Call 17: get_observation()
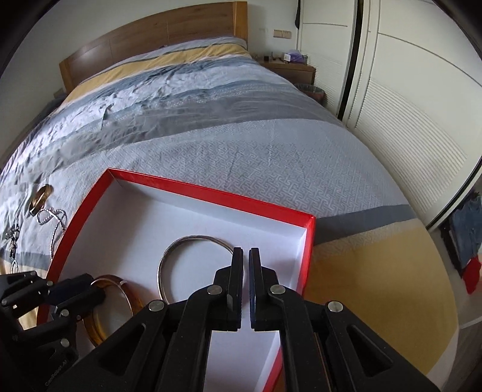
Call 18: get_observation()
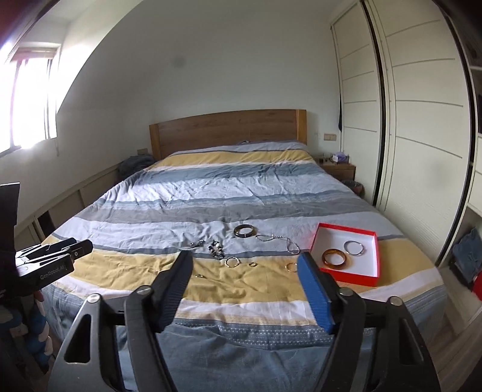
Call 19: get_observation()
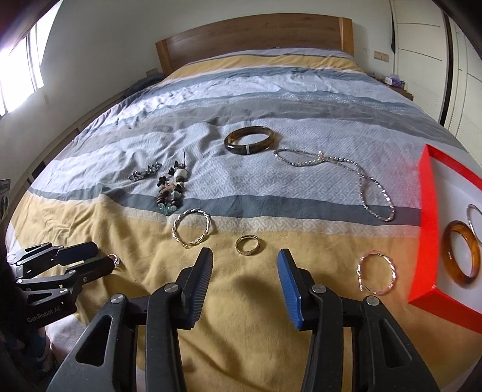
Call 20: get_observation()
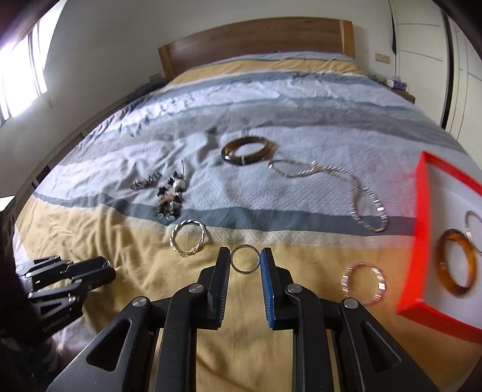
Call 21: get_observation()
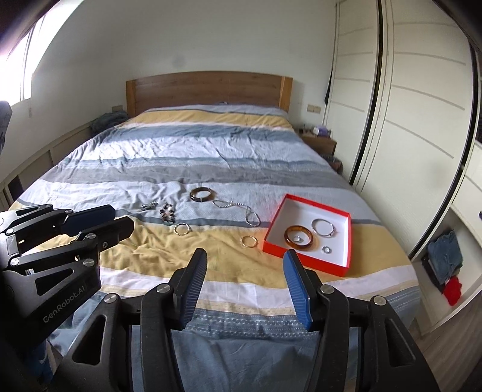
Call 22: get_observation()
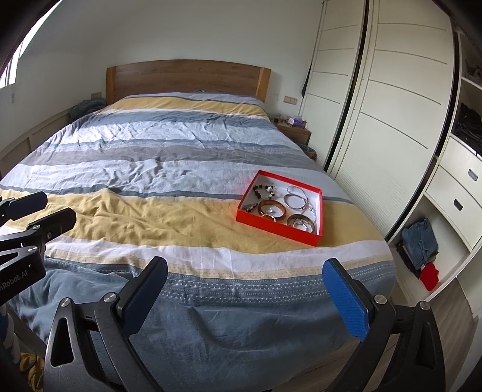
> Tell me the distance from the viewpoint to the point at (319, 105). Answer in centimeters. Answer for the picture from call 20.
37.7 cm
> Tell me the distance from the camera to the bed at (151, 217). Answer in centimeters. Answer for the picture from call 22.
38.8 cm
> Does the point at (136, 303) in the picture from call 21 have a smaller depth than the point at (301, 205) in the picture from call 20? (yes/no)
yes
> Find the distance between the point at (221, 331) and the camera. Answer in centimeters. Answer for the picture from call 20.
11.2 cm
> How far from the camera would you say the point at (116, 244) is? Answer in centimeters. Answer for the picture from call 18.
58.2 cm
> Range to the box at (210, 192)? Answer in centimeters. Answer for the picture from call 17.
13.5 cm
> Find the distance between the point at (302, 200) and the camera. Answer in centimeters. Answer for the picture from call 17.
17.1 cm
